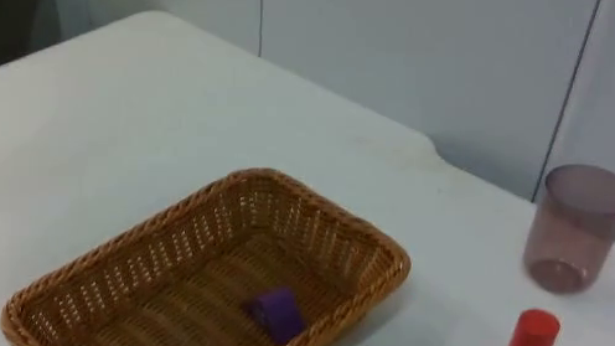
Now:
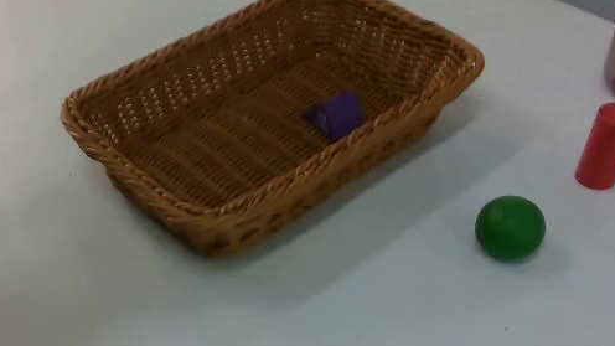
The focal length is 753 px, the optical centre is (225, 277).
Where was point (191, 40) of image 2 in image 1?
[132, 234]
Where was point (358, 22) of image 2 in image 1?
[293, 211]
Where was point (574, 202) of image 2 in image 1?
out of view
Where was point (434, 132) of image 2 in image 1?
[369, 321]
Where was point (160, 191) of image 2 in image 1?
out of view
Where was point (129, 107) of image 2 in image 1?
[70, 302]
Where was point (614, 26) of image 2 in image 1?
[534, 207]
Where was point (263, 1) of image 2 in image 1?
[202, 192]
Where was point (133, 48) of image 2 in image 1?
[76, 225]
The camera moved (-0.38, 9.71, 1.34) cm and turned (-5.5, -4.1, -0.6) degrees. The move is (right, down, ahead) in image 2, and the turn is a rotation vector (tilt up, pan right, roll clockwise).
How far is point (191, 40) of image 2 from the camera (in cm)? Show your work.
In image 1: (132, 234)
Lens distortion: small
With the camera's turn undone = (132, 234) rotated by (5.5, 4.1, 0.6) degrees = (187, 161)
Parallax in y = 161 - 40 = 121 px
Pixels from centre = 161 - 277 = -116 px
Depth = (focal length · move down - pixels from centre · move ahead) / parallax = (753 · 9.71 - (-116) · 1.34) / 121 = (7311.63 - (-155.44)) / 121 = 7467.07 / 121 = 61.7 cm
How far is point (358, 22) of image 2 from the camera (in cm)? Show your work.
In image 1: (293, 211)
Lens distortion: small
With the camera's turn undone = (293, 211) rotated by (5.5, 4.1, 0.6) degrees = (350, 137)
Parallax in y = 137 - 22 = 115 px
Pixels from centre = 137 - 277 = -140 px
Depth = (focal length · move down - pixels from centre · move ahead) / parallax = (753 · 9.71 - (-140) · 1.34) / 115 = (7311.63 - (-187.6)) / 115 = 7499.23 / 115 = 65.2 cm
